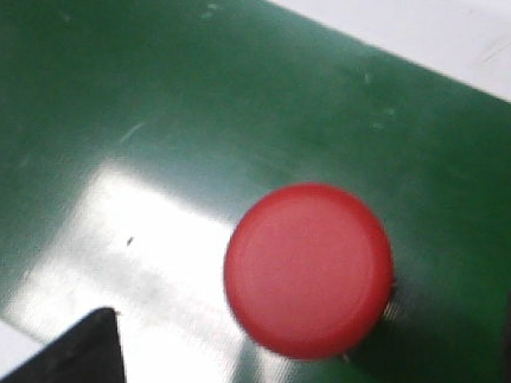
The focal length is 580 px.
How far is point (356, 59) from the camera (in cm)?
22.1
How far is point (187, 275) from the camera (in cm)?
20.7
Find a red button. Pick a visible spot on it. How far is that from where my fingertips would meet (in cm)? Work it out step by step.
Where the fingertips would meet: pixel (322, 347), depth ≈ 11.7 cm
Red button: pixel (308, 256), depth ≈ 11.2 cm
Ahead = object depth − fingertip depth = 11.2 − 11.7 = -0.5 cm
Right of the fingertips ≈ -0.3 cm
Down from the fingertips ≈ -1.9 cm
Distance = √(ahead² + right² + down²) = √((-0.5)² + (-0.3)² + (-1.9)²) = 2.0 cm
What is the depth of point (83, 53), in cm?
23.3
